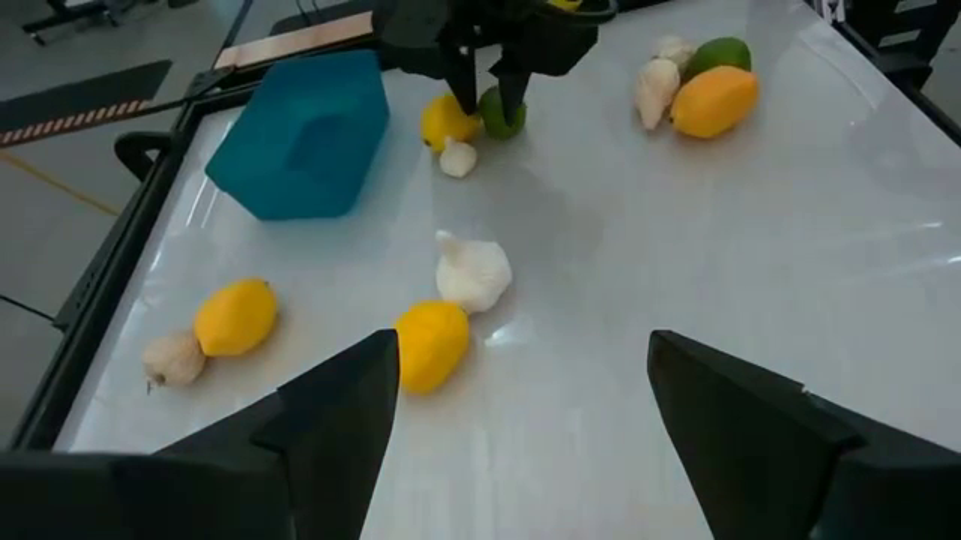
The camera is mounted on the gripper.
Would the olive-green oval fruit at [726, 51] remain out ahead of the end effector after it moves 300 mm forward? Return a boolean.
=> True
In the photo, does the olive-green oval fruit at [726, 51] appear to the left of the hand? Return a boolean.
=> False
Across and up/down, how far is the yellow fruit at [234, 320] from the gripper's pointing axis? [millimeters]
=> 195 mm left / 98 mm down.
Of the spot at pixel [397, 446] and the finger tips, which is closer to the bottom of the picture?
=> The spot at pixel [397, 446].
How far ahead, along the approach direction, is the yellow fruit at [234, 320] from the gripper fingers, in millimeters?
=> Roughly 227 mm.
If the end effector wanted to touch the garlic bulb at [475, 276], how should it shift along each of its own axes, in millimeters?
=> 18 mm left / 63 mm down / 226 mm forward.
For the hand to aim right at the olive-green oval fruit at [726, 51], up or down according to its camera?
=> Up.
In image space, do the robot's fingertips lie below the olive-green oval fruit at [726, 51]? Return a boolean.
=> True.
